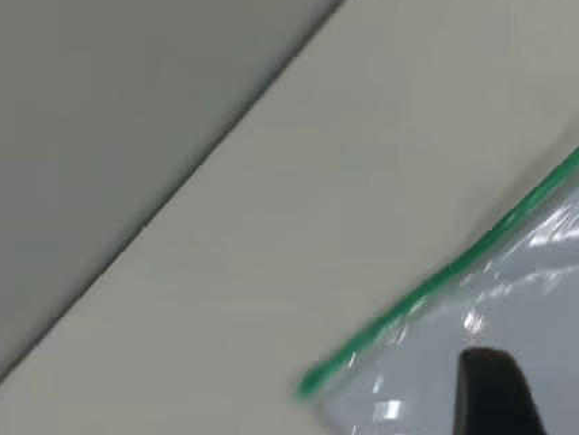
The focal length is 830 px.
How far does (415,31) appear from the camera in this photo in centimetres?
62.4

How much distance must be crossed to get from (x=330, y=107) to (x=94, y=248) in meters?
0.200

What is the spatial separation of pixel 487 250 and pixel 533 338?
0.066m

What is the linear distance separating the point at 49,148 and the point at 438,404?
28.7 cm

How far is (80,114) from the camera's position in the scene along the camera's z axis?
0.464m

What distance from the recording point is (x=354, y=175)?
0.596 m

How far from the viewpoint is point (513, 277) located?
1.822 feet

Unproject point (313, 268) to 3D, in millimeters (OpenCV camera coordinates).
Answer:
(17, 36, 573)

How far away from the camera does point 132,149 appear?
52.5 centimetres

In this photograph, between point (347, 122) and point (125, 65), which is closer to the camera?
point (125, 65)

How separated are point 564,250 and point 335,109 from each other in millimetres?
195

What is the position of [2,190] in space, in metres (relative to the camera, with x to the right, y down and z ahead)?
(-0.153, -0.014, 0.453)

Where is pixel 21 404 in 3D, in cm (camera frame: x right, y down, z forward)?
(-17.4, 12.2, 55.2)

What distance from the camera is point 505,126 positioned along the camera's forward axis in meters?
0.601

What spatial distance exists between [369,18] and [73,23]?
27.6 cm

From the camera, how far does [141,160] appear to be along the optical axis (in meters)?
0.542

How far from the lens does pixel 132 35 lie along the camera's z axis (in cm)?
45.7

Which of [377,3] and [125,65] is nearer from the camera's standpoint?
[125,65]

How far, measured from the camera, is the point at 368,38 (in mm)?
625

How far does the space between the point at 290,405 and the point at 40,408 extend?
6.39 inches
